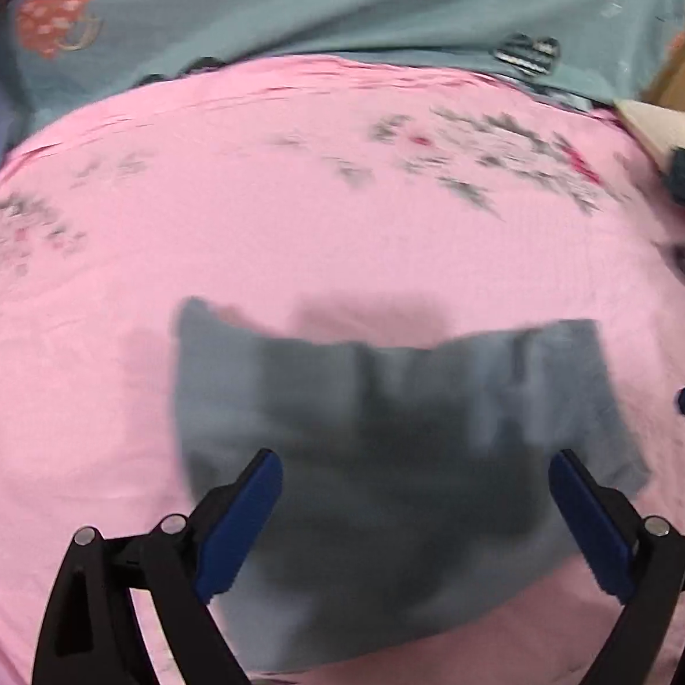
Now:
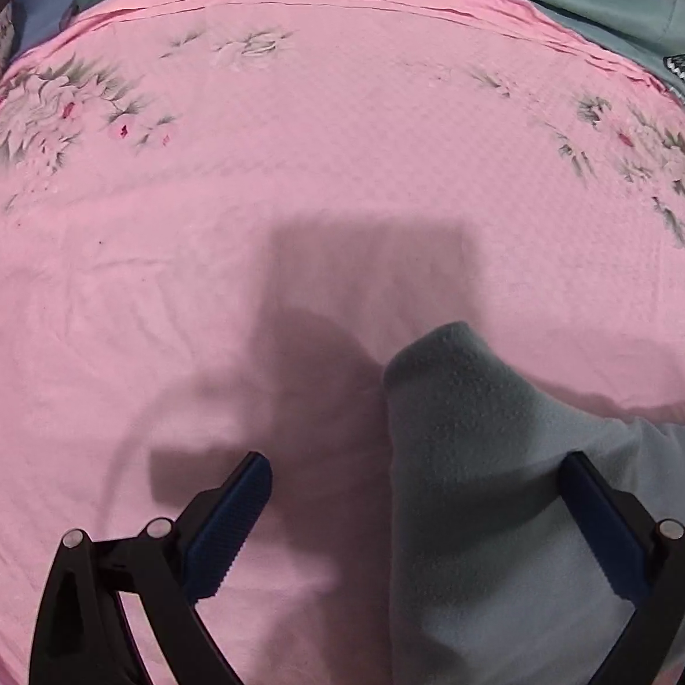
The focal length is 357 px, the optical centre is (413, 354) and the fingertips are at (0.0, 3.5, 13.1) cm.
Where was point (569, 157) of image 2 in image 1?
[346, 175]
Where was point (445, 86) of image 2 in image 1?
[249, 159]
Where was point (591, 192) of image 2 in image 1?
[367, 197]
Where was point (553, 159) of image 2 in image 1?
[330, 183]
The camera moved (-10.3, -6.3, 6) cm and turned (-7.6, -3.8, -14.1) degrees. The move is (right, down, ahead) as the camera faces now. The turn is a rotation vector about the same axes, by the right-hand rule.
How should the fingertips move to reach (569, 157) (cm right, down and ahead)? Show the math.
In image 1: (346, 175)
Lens distortion: too large to triangulate
Depth by eye ≈ 20.1 cm
Right of the camera ≈ 10.8 cm
Down from the camera ≈ -13.6 cm
From the fingertips = (right, down, depth) − fingertips = (10.8, -13.6, 20.1) − (0.0, 3.5, 13.1) = (10.8, -17.1, 7.0) cm
Between the fingers? no
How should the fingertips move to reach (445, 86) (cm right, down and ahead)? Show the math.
In image 1: (249, 159)
Lens distortion: too large to triangulate
Depth by eye ≈ 18.7 cm
Right of the camera ≈ 2.2 cm
Down from the camera ≈ -17.8 cm
From the fingertips = (right, down, depth) − fingertips = (2.2, -17.8, 18.7) − (0.0, 3.5, 13.1) = (2.2, -21.3, 5.6) cm
Between the fingers? no
